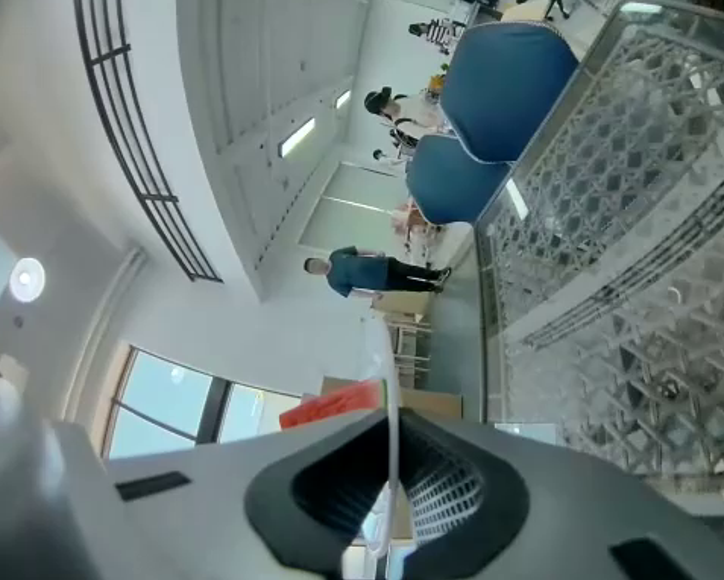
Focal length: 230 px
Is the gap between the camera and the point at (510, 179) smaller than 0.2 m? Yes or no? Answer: no
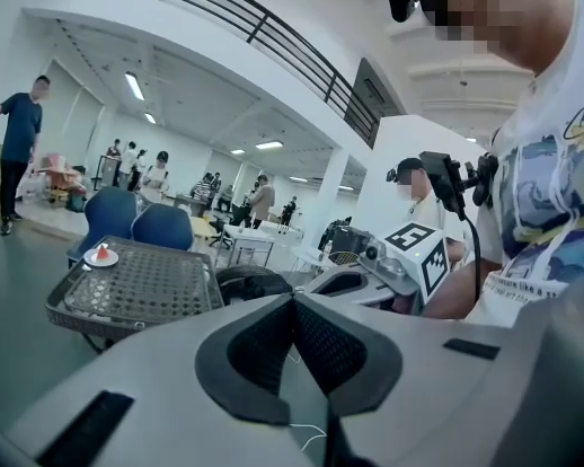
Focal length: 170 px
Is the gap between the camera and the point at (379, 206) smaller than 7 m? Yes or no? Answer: yes
